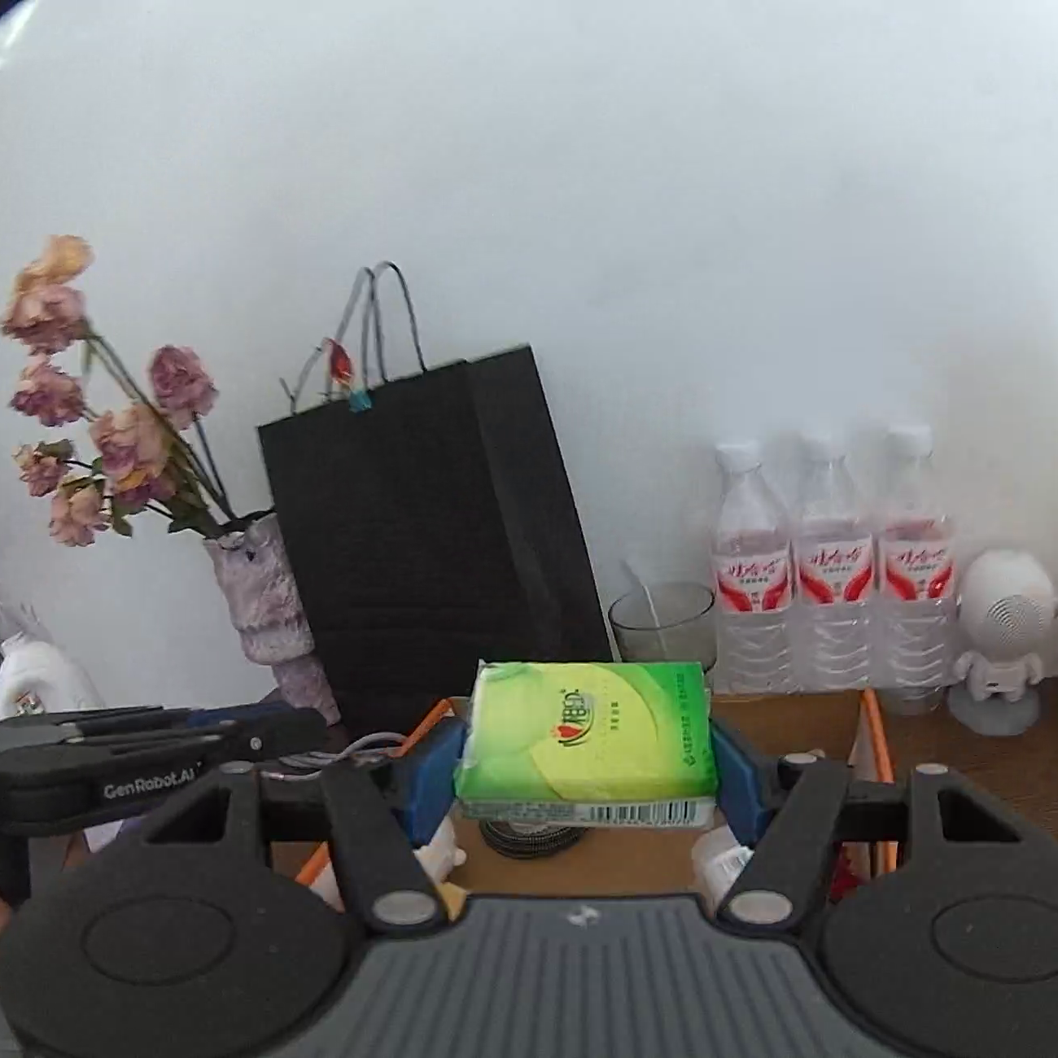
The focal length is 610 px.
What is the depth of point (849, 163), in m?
0.323
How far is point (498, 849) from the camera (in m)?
0.399
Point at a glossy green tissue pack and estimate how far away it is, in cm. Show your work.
Location: (584, 745)
Edge pixels: (465, 745), (711, 745)
Size in pixels = 711 − 465 = 246 px
True size ≈ 5.2 cm
Depth = focal length × true size ÷ size in pixels = 610 × 5.2 ÷ 246 = 12.9 cm
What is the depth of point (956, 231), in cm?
31.6
